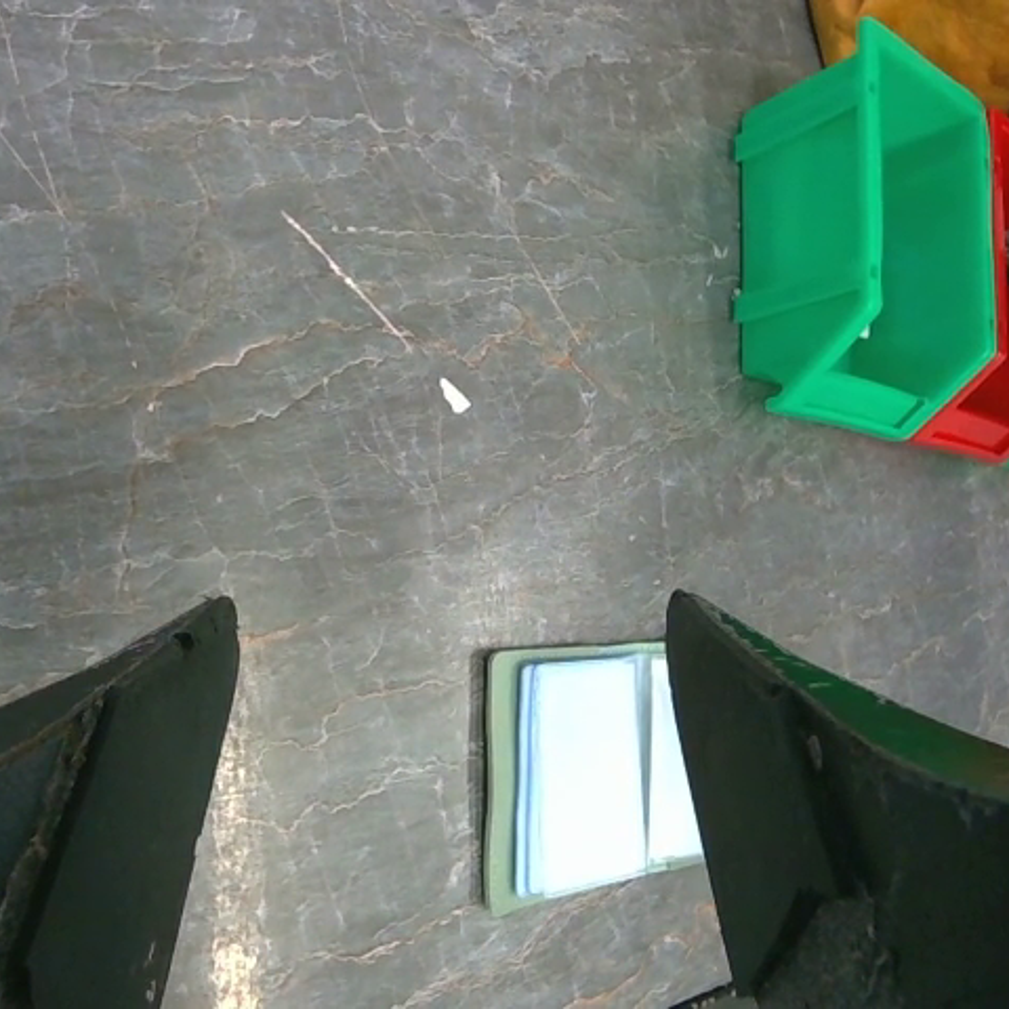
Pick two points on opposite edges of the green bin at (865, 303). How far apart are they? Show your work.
Real size ~ 13.2 cm
Edges: (743, 229), (991, 229)
Size in pixels = 991 - 743 = 248 px
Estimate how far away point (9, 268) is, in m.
0.247
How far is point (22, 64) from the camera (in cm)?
25.2
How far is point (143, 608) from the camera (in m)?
0.263
